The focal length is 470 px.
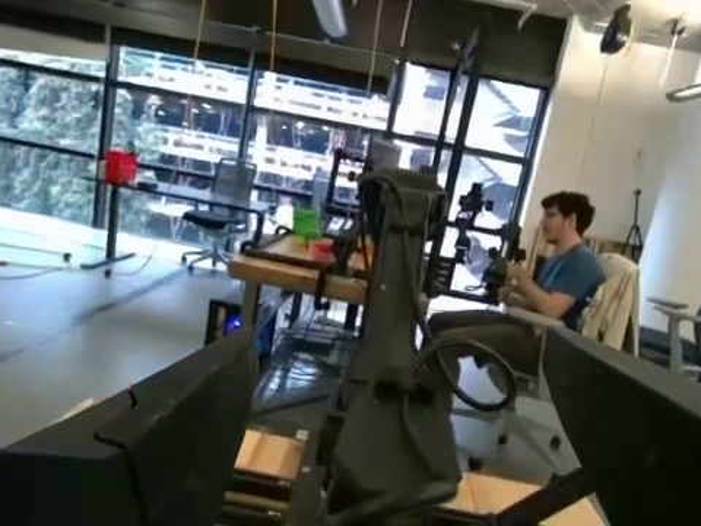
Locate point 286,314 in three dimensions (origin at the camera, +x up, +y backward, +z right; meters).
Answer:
(-0.329, -3.024, -0.402)

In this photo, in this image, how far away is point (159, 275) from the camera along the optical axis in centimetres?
425.7

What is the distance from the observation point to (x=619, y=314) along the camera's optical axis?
2.07 metres

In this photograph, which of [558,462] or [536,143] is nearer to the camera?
[558,462]

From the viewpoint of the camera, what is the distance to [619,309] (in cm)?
207.3

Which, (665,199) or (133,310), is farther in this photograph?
(665,199)

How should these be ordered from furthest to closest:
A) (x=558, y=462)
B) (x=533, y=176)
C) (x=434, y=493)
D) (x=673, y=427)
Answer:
(x=533, y=176) > (x=558, y=462) > (x=434, y=493) > (x=673, y=427)

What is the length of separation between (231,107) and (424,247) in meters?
4.41

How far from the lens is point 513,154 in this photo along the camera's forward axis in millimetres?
4299

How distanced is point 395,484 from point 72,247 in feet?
16.30

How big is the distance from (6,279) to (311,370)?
253.2 centimetres

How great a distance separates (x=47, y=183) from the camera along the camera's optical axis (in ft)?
15.06

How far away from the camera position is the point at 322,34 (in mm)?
4314

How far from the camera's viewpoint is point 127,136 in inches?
176.99

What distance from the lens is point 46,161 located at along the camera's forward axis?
456.5 cm

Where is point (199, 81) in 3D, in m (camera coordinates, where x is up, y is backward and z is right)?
(1.675, -4.397, -1.390)

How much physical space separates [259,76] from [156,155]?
121.1 cm
